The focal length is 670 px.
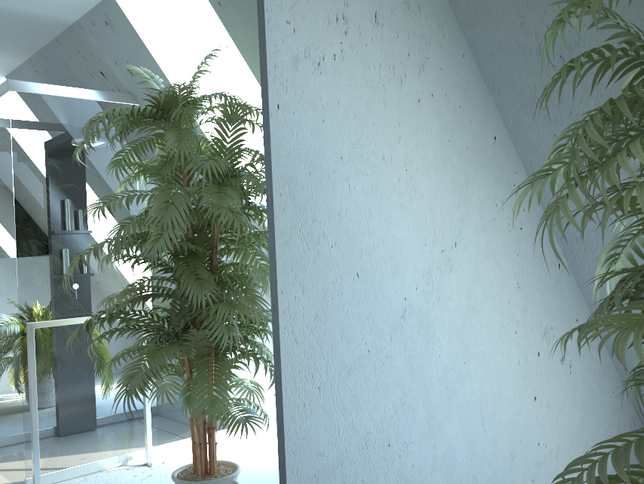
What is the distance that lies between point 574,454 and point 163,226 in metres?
1.97

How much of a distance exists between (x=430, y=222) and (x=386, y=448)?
716 millimetres

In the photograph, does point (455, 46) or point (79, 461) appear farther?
point (455, 46)

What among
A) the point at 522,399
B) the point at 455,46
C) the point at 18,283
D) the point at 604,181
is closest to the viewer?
the point at 604,181

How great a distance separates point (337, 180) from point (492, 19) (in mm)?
819

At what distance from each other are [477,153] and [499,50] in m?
0.35

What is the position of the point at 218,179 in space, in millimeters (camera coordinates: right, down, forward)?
(-258, -156, 1664)

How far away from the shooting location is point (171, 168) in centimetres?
158

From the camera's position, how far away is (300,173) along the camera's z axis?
181 cm

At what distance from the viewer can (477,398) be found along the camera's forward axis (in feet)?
7.45

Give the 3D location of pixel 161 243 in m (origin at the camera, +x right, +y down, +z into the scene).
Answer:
(-0.37, 0.00, 1.56)

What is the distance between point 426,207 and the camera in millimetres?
2141

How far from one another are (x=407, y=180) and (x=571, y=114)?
64 centimetres

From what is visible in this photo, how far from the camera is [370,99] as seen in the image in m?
2.00

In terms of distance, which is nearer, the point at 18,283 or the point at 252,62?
the point at 18,283

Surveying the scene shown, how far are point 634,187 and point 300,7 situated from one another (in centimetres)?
113

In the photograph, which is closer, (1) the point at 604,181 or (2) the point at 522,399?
(1) the point at 604,181

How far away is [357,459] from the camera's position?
1.90m

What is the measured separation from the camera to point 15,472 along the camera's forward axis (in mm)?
1339

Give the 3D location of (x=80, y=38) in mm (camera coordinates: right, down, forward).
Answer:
(-522, -439, 1457)

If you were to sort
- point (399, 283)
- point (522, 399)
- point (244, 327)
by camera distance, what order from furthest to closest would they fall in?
1. point (522, 399)
2. point (399, 283)
3. point (244, 327)

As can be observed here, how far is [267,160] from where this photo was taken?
176 centimetres

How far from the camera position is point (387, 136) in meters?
2.04
